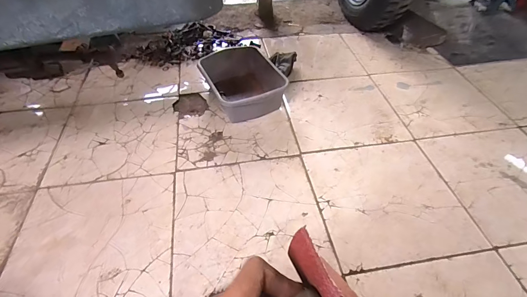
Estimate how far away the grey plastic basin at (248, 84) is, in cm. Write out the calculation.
Edges: (227, 47), (264, 115)
Real size ≈ 29.6 cm
Size in pixels = √((264 − 227)² + (115 − 47)²) = 77 px
Focal length ≈ 310 px
Depth = focal length × real size / size in pixels = 310 × 29.6 / 77 = 119.2 cm
